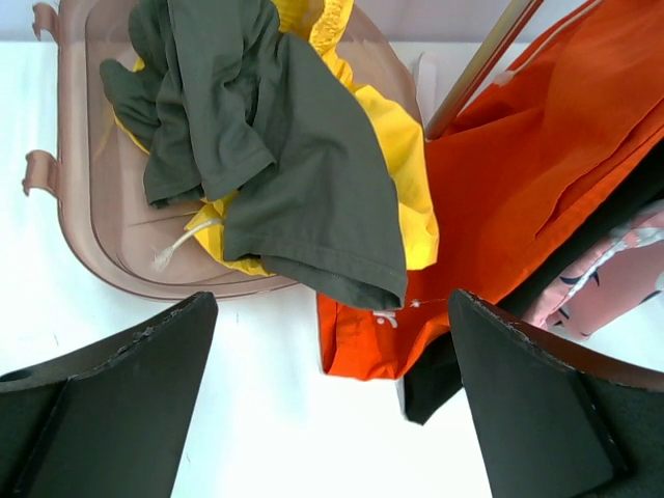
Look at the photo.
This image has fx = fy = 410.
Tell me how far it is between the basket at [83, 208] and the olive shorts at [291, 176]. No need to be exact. 170 mm
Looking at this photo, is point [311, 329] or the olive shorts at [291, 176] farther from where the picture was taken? point [311, 329]
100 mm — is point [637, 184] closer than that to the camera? no
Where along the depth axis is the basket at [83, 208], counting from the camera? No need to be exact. 324 mm
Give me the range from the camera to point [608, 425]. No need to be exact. 62 mm
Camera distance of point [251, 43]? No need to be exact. 394 mm
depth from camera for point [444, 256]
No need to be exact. 408 mm
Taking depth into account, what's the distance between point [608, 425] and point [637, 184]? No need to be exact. 256 mm
